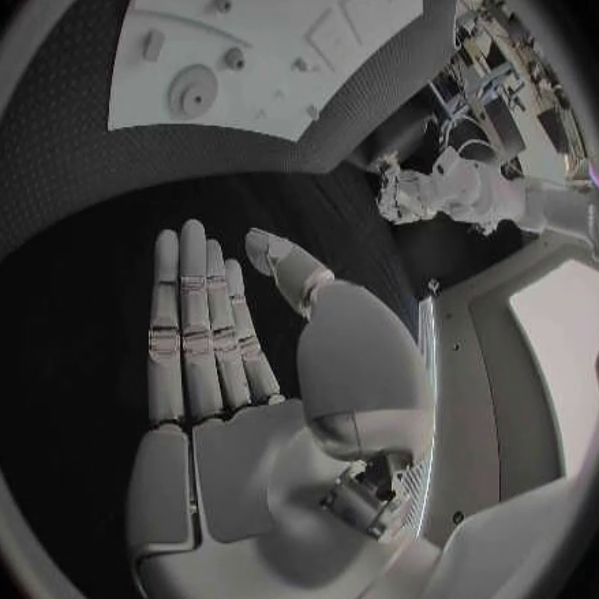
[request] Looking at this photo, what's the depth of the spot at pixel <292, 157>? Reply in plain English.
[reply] From the viewpoint of this photo, the spot at pixel <292, 157> is 46.7 centimeters away.
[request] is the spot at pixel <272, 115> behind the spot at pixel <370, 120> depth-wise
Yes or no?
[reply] no
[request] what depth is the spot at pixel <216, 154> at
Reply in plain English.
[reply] In camera coordinates, the spot at pixel <216, 154> has a depth of 27.3 centimeters.
